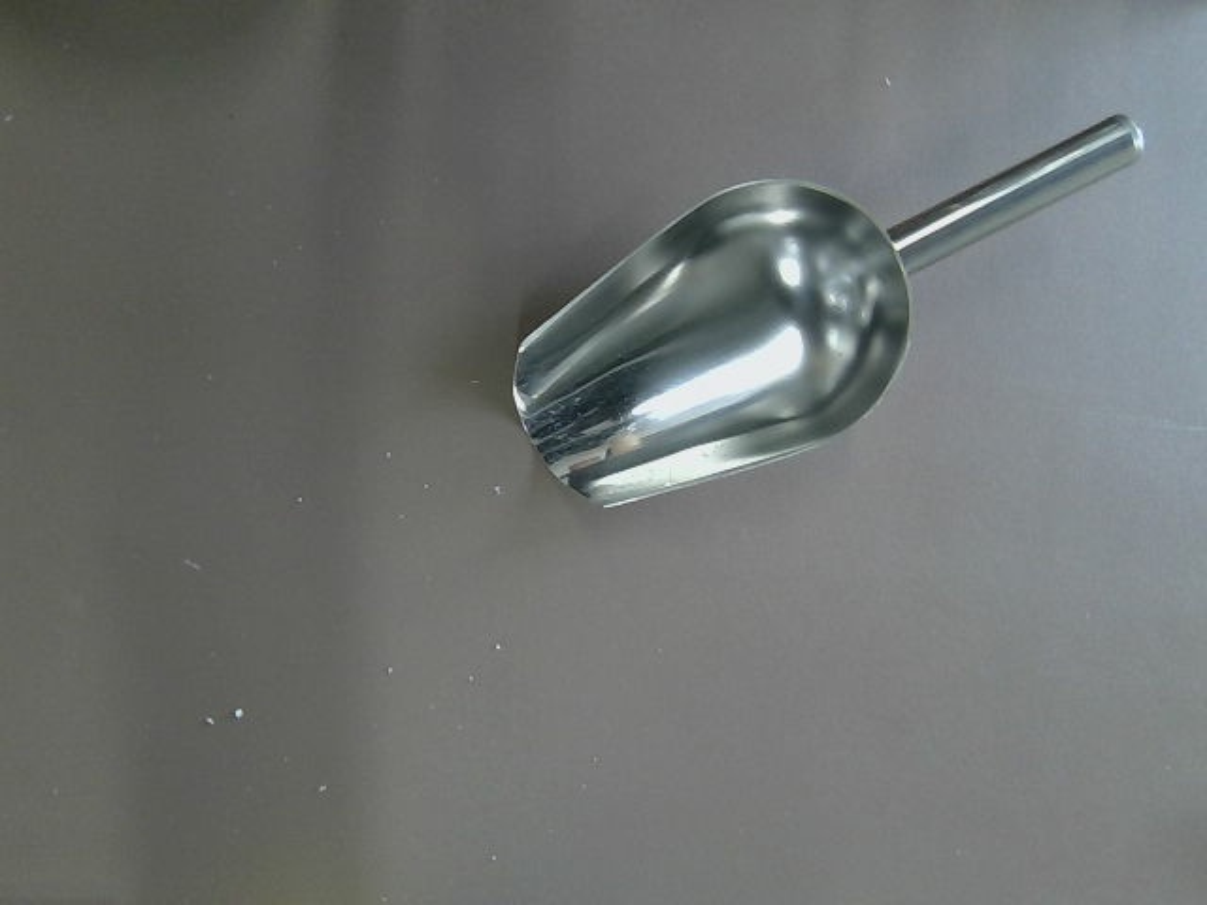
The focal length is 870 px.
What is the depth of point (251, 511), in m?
0.330
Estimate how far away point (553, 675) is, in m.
0.346
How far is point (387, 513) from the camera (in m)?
0.335
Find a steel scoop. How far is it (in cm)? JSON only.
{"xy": [719, 349], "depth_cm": 31.6}
